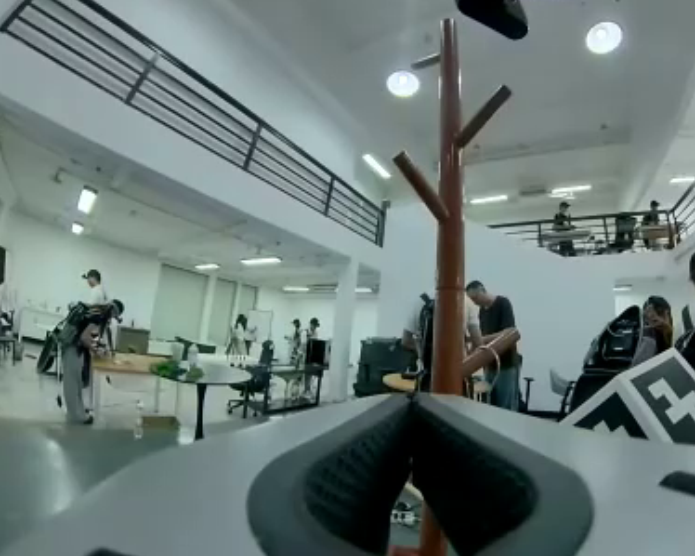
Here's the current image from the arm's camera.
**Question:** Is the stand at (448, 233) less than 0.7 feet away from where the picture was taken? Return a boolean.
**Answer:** false

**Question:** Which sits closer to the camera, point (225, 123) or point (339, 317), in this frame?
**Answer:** point (225, 123)

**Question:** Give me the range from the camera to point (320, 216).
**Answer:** 14.9 feet

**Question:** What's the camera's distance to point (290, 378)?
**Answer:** 14.7 feet

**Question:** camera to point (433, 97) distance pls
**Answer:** 14.6 feet

